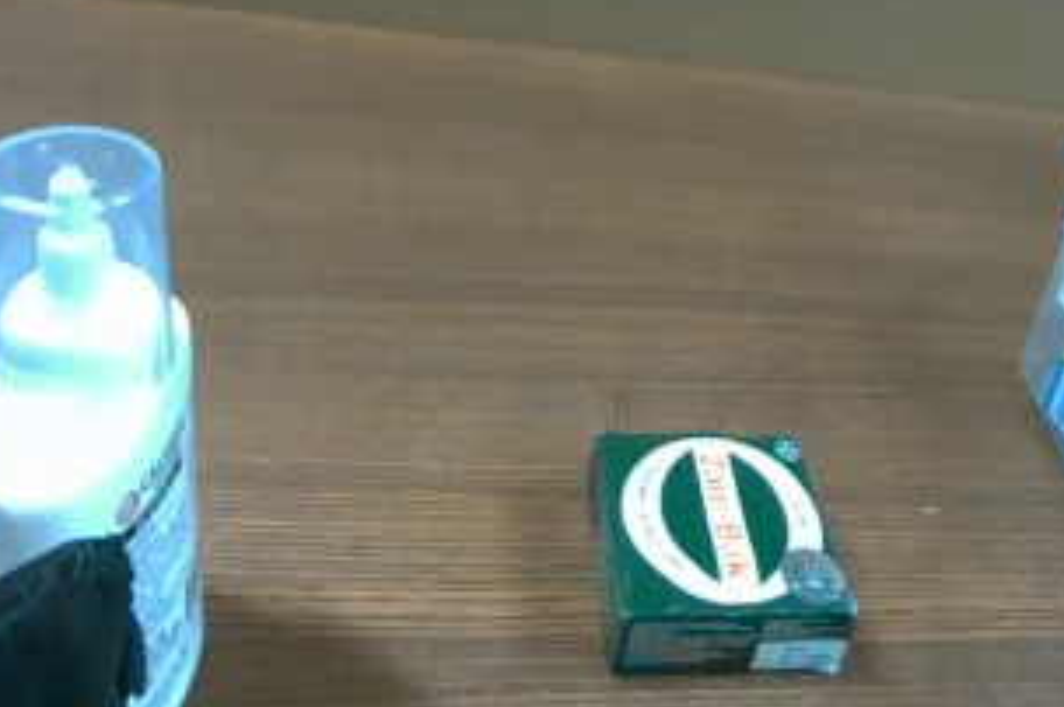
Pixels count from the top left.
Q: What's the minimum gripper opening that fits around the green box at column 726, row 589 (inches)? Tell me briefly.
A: The green box at column 726, row 589 measures 2.5 inches across.
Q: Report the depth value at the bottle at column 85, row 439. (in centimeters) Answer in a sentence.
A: The bottle at column 85, row 439 appears at a camera distance of 19.5 centimeters.
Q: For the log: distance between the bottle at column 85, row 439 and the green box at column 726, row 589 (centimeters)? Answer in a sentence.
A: The straight-line distance between the bottle at column 85, row 439 and the green box at column 726, row 589 is 15.7 centimeters.
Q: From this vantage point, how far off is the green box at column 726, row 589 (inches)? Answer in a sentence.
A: The distance between the lens and the green box at column 726, row 589 is 11.3 inches.
